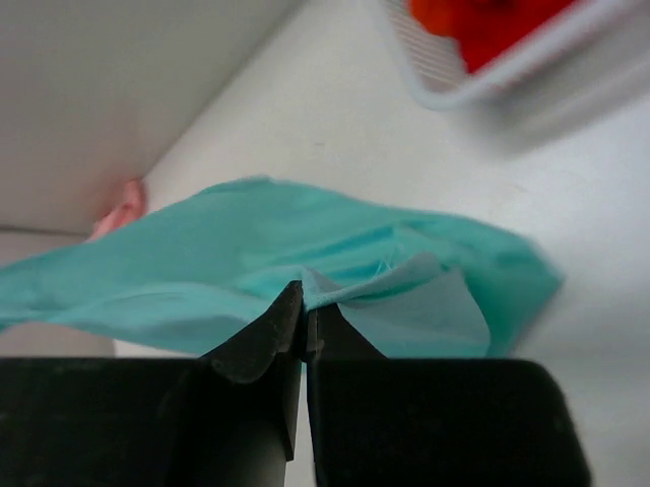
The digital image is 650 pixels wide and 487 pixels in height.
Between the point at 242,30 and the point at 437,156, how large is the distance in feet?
1.21

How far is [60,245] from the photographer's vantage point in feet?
3.17

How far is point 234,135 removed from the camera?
0.66 meters

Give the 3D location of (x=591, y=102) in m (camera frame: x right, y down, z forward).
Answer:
(0.228, -0.126, 0.336)

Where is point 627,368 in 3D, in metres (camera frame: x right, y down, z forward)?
(0.238, 0.094, 0.310)

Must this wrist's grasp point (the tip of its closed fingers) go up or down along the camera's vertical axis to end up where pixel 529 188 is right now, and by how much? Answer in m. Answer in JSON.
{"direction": "up", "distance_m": 0.073}

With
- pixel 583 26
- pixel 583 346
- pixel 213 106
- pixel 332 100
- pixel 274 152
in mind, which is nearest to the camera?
pixel 583 26

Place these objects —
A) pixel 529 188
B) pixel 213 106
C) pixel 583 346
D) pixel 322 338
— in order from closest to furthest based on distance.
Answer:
1. pixel 322 338
2. pixel 583 346
3. pixel 529 188
4. pixel 213 106

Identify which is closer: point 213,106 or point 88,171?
point 213,106

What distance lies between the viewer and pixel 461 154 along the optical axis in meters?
0.41

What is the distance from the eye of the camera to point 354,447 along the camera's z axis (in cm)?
3.2

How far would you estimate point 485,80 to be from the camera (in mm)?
291

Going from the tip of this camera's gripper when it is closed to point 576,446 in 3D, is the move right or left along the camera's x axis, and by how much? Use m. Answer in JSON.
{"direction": "right", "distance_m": 0.027}

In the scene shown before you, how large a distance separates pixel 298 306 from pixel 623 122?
0.34 m

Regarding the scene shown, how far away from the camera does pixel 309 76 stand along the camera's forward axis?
555 millimetres

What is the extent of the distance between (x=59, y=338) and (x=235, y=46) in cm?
71.5

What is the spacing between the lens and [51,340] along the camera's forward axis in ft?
2.77

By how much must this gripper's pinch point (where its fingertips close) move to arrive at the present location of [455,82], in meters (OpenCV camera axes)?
(0.122, -0.165, 0.202)

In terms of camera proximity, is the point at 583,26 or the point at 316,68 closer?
the point at 583,26

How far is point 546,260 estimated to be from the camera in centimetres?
35.2

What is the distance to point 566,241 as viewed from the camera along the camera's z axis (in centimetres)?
34.3

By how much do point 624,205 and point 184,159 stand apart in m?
0.68

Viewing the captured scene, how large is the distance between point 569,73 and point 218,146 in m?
0.52

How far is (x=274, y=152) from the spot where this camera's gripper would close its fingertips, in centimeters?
47.6

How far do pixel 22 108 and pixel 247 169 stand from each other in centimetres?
35.2

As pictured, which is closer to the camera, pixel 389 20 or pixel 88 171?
pixel 389 20

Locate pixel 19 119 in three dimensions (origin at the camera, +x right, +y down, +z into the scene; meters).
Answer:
(-0.482, -0.206, 0.620)
